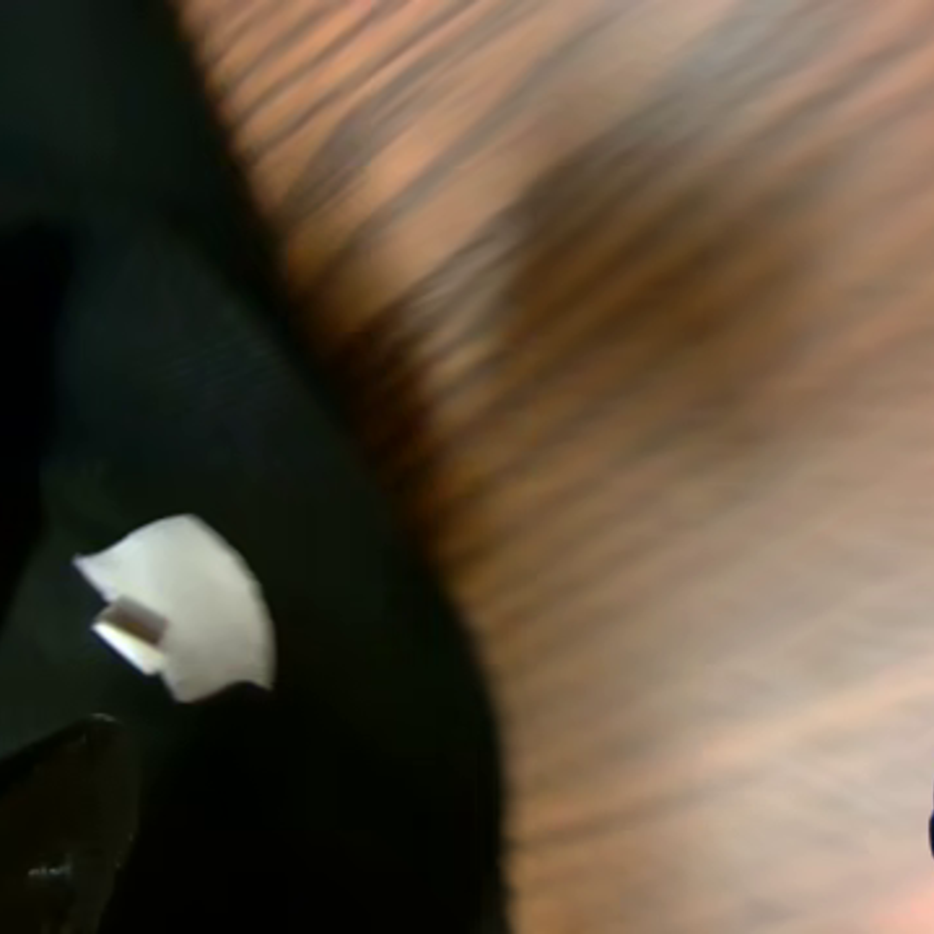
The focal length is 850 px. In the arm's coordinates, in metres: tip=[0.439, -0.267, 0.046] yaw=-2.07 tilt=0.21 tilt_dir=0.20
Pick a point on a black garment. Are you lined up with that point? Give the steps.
Black garment: at (3, 364)
Going straight down, the gripper lands at: (574, 588)
Error right in the image ≈ -0.089 m
Error up in the image ≈ 0.037 m
Image right, in the arm's axes = (cos(yaw), sin(yaw)) = (cos(-2.07), sin(-2.07)) = (-0.479, -0.878)
Image up, in the arm's axes = (-sin(yaw), cos(yaw)) = (0.878, -0.479)
Move = error right × image right + error up × image up = -0.089 × (-0.479, -0.878) + 0.037 × (0.878, -0.479) = (0.075, 0.060) m
Goal = tip + move = (0.439, -0.267) + (0.075, 0.060) = (0.514, -0.207) m
Distance to move = √(0.075² + 0.060²) = 0.096 m
Lined up (within 0.02 m)? 0.096 ≥ 0.02, so no
